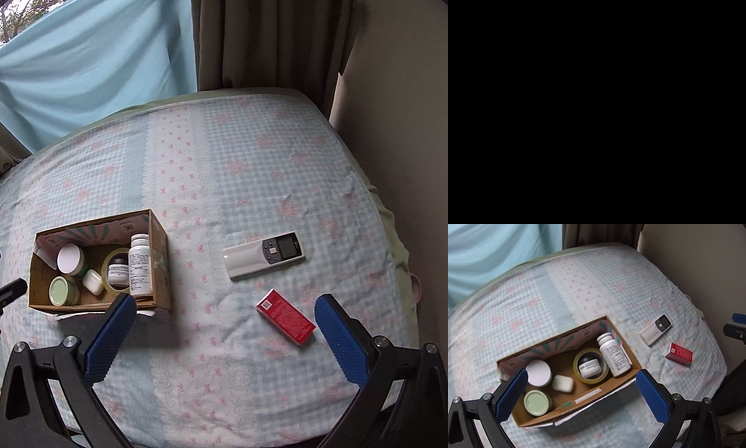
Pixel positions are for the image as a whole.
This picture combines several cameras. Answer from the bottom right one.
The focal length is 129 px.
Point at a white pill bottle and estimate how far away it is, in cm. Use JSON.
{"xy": [614, 357], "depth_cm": 30.6}
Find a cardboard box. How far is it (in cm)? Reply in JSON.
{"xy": [622, 343], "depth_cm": 31.4}
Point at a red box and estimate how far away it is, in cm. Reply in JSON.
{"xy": [679, 353], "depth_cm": 34.4}
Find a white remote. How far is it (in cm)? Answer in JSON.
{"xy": [655, 329], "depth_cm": 41.8}
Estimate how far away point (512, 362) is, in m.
0.316
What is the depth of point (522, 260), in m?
0.746
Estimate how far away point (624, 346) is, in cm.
31.1
